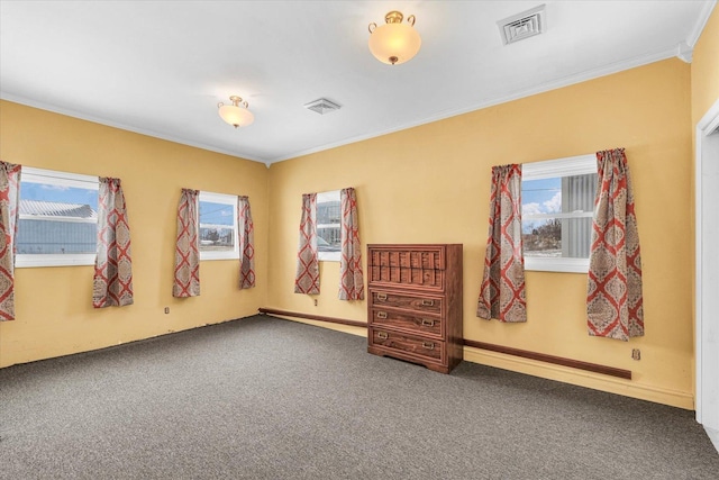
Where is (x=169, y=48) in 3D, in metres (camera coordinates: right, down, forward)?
(-1.45, -1.45, 2.45)

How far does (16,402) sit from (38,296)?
132 cm

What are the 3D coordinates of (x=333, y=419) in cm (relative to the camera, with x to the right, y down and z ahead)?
(-19, 129, 231)

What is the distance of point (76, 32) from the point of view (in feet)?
7.39

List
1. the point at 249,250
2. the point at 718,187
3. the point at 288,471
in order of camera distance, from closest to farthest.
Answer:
the point at 288,471 < the point at 718,187 < the point at 249,250

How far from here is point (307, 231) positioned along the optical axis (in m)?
4.96

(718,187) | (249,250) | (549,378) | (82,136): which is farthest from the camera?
(249,250)

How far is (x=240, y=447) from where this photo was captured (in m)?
1.99

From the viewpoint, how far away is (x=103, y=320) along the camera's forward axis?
3.87 m

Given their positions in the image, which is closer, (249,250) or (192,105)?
(192,105)

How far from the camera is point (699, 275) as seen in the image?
7.16 ft

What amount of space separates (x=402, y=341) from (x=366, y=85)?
8.57ft

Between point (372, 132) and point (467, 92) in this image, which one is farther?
point (372, 132)

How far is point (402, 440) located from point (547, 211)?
2440mm

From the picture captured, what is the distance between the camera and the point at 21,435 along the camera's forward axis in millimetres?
2104

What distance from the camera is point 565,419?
2.31 metres

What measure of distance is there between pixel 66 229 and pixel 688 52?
6.09 m

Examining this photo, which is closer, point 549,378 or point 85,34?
point 85,34

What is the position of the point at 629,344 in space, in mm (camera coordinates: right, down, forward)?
(2255, 872, 2688)

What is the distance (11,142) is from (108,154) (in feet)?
2.64

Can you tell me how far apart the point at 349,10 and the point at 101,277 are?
390cm

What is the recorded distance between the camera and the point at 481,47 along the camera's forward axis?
2457 millimetres

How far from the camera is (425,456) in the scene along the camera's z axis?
6.26 ft
